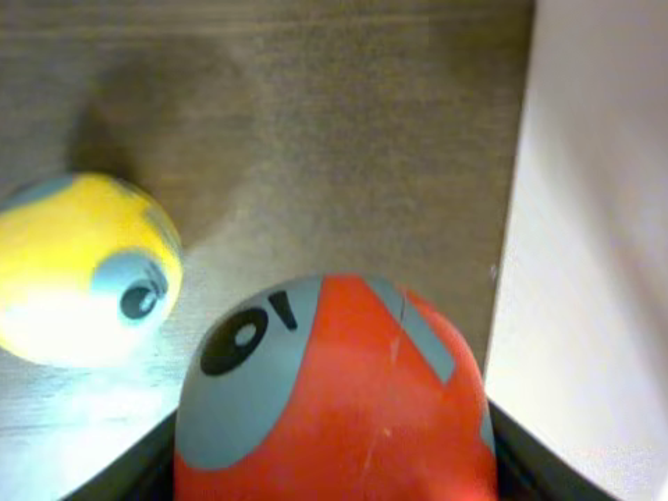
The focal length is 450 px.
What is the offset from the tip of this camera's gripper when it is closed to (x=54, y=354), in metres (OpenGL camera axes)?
(-0.081, 0.004, -0.035)

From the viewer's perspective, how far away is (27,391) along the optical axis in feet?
0.709

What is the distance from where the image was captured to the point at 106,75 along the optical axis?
155 mm

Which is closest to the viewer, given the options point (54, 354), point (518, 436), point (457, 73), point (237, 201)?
point (518, 436)

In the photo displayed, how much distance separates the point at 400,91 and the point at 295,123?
0.125ft

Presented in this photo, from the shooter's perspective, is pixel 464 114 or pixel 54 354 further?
pixel 464 114

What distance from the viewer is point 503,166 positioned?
0.544 ft

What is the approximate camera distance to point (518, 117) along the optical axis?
158 mm

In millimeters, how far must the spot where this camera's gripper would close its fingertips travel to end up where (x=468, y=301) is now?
112

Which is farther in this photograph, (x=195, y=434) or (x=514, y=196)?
(x=514, y=196)

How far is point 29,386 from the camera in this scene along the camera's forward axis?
0.704 feet

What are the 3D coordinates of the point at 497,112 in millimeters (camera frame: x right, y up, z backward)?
(58, 49, -158)

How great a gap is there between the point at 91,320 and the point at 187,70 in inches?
3.46

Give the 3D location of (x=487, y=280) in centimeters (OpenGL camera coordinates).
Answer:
(6.4, -1.2, -18.7)

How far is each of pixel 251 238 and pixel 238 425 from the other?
119mm

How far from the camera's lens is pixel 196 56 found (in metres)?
0.153

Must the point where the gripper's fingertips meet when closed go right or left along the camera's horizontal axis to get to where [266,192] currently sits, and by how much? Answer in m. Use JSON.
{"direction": "left", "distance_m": 0.026}

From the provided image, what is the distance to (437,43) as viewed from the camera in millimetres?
149

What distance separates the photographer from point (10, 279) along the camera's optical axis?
0.121 m

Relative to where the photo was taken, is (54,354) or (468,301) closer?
(54,354)

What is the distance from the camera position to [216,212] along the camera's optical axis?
17.6 cm

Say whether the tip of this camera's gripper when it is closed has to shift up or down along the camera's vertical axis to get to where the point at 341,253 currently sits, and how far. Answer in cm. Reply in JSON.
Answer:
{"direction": "up", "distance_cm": 3.3}

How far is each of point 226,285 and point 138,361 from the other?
2.33 inches

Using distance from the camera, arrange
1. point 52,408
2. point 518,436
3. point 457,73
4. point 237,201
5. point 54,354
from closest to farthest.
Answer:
point 518,436 → point 54,354 → point 457,73 → point 237,201 → point 52,408

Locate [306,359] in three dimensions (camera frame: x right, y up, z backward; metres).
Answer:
(-0.004, -0.017, -0.069)

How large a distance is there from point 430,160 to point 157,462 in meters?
0.134

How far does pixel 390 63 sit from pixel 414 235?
0.065 meters
